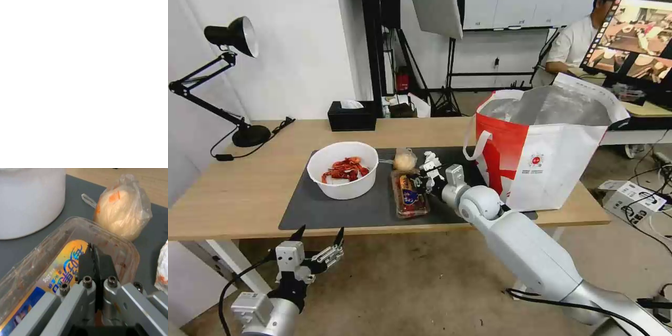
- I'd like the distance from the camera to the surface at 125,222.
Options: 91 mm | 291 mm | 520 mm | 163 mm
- 163 mm
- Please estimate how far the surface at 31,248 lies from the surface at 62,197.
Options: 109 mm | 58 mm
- 109 mm
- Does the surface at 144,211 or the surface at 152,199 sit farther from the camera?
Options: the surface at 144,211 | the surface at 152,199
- the surface at 152,199
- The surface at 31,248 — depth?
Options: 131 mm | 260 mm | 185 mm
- 185 mm
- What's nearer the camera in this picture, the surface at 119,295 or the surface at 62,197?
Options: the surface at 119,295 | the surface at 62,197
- the surface at 119,295
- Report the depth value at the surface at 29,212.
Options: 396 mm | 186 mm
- 186 mm
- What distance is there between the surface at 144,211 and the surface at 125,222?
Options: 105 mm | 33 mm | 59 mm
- 33 mm
